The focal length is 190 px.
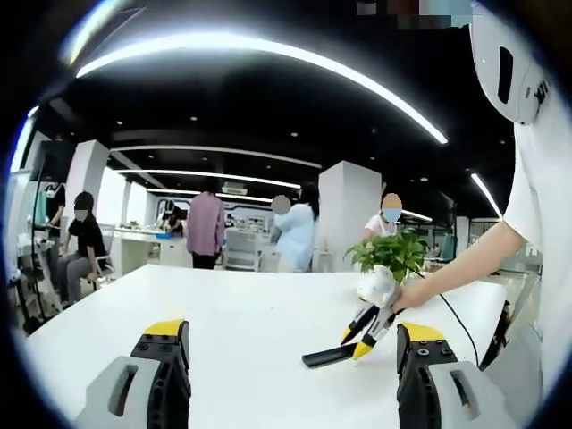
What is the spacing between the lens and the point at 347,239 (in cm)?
320.7

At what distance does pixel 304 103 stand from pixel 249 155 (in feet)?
5.913

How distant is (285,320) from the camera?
0.535 meters

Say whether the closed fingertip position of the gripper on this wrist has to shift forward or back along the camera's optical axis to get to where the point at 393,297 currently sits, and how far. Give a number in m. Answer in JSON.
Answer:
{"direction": "forward", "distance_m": 0.183}

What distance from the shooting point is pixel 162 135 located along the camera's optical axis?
92.58 inches

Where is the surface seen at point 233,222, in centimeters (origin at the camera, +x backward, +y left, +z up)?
(-441.9, 150.5, 19.6)

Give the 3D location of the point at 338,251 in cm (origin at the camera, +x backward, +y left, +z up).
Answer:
(-317.9, -72.9, -36.7)

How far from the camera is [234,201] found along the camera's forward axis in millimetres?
4497

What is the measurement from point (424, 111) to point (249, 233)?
2833mm

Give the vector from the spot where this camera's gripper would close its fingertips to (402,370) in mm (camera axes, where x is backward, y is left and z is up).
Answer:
(63, -54, -17)

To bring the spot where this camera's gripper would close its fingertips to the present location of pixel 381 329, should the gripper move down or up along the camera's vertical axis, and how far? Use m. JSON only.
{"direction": "down", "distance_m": 0.147}

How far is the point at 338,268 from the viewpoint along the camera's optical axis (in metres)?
3.096

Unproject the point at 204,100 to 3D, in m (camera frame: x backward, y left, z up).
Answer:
(-1.793, 1.176, 1.666)

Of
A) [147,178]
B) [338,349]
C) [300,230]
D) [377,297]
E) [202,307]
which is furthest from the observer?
[147,178]

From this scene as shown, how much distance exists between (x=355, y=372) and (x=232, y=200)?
4.645 metres

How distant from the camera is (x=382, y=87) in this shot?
4.362 ft

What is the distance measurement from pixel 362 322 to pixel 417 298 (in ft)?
0.445

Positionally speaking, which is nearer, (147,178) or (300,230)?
(300,230)

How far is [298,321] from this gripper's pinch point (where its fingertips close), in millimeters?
472

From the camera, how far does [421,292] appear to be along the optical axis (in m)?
0.290

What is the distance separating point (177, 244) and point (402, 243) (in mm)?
2596

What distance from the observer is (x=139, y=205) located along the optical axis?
12.131 feet

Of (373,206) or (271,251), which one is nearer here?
(271,251)

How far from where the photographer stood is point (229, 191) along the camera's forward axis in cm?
448.9

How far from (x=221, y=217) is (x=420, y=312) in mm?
1974

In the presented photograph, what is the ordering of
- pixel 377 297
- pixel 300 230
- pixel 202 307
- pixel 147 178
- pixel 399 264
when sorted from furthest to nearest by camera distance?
1. pixel 147 178
2. pixel 300 230
3. pixel 399 264
4. pixel 202 307
5. pixel 377 297
